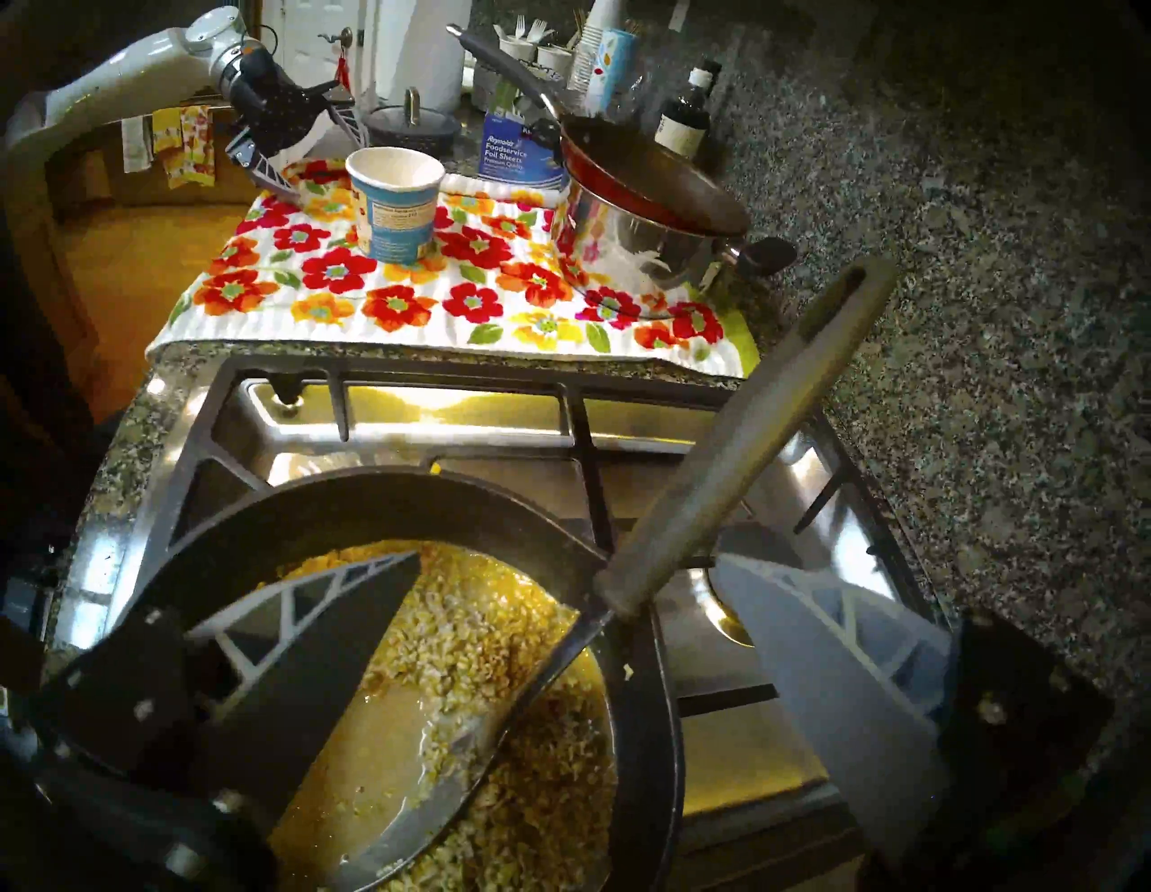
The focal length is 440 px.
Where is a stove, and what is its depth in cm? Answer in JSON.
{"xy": [585, 444], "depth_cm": 28.9}
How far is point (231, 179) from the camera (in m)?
1.831
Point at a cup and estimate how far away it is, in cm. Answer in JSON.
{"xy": [377, 165], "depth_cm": 38.3}
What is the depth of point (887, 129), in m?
0.356
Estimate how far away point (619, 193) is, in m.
0.350
